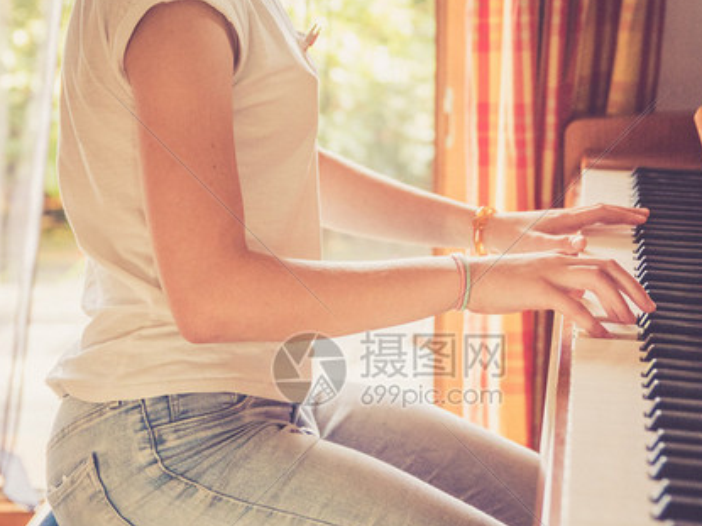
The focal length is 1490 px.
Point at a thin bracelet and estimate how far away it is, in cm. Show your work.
Position in the image: (462, 281)
Endpoints: (459, 252), (464, 310)
Span in the image = √((464 - 459)² + (310 - 252)²) = 58 px
Real span ≈ 5.1 cm
Distance = focal length × real span / span in the image = 1490 × 5.1 / 58 = 131.0 cm
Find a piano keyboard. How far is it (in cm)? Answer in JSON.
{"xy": [680, 399], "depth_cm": 120.1}
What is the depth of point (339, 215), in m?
1.716
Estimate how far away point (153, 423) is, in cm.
129.7
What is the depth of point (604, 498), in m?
1.082
